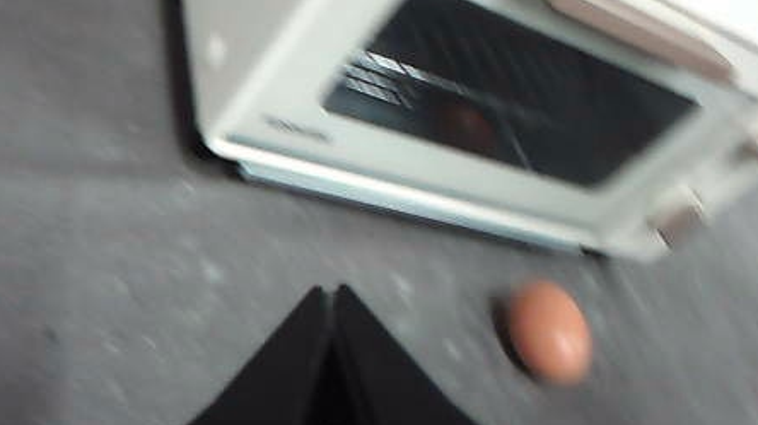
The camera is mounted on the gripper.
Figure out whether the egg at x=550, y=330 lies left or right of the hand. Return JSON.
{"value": "right"}
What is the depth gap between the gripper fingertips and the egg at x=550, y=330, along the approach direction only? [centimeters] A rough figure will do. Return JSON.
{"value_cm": 27}
